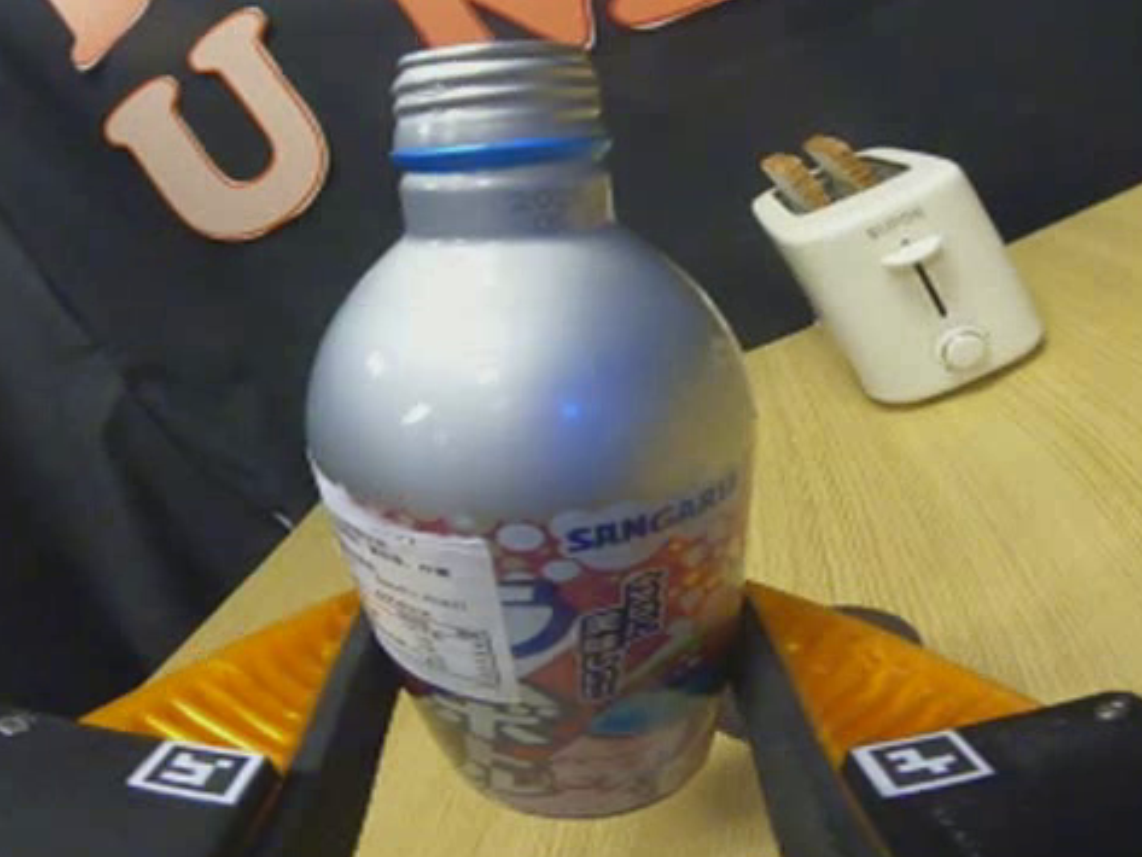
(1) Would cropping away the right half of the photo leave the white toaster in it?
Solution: No.
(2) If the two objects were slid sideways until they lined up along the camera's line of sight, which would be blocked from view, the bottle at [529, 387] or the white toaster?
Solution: The white toaster.
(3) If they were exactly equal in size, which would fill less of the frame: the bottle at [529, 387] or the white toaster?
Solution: The white toaster.
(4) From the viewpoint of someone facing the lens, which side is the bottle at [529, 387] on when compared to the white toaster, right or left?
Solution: Right.
